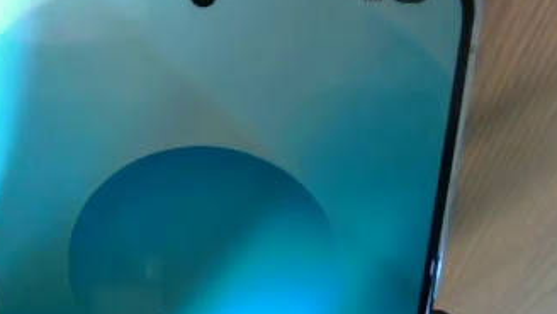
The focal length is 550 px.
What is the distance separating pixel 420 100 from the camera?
76 mm

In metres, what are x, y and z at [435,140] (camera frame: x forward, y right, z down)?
(0.078, 0.021, -0.002)

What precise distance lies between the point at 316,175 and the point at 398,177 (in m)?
0.01

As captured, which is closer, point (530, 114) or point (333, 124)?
point (333, 124)

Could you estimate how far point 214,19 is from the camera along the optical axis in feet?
0.23

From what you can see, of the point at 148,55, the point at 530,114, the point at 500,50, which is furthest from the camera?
the point at 530,114

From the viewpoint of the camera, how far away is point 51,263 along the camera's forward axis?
0.08 m

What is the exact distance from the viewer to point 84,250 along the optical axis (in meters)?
0.08

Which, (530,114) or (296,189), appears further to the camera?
(530,114)

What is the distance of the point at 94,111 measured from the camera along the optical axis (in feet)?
0.24

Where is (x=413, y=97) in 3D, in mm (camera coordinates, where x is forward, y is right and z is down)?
(76, 17, -8)

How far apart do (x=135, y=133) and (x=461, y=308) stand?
20.04 inches

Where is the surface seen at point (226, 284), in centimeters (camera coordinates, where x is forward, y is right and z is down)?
(8.3, -0.8, 1.9)

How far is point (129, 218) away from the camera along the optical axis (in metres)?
0.08

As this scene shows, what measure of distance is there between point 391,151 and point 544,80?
25.8 centimetres

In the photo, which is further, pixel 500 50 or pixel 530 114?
pixel 530 114

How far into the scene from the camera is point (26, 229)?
0.08 meters

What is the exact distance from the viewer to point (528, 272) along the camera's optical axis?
51.0 centimetres

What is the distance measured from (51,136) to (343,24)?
4.2 cm

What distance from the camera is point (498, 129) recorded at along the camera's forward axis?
32.5cm

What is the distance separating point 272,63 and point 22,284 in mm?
50

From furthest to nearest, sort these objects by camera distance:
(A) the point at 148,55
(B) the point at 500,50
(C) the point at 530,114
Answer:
(C) the point at 530,114 > (B) the point at 500,50 > (A) the point at 148,55
